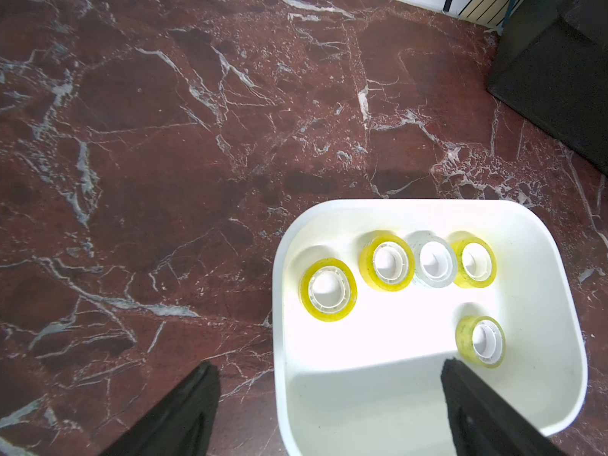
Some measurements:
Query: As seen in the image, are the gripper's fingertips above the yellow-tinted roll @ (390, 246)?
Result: No.
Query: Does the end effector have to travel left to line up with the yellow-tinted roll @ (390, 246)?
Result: No
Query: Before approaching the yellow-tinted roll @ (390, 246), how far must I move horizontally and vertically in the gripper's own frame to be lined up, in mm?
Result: Shift 56 mm to the right and 35 mm down.
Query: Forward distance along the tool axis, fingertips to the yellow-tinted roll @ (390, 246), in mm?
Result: Looks like 144 mm.
